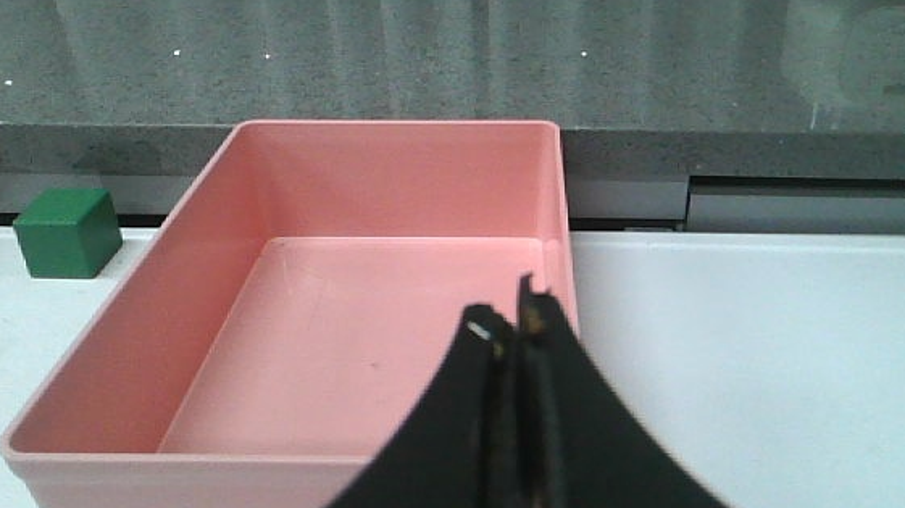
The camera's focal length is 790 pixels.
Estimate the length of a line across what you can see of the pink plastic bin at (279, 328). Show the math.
Actual size: about 37.6 cm
Opposite edges: (37, 500), (540, 122)
Size in the image = sqrt((540 - 37)^2 + (500 - 122)^2) = 629 px
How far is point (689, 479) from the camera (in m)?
0.07
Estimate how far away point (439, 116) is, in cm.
62.7
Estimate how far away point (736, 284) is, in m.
0.58
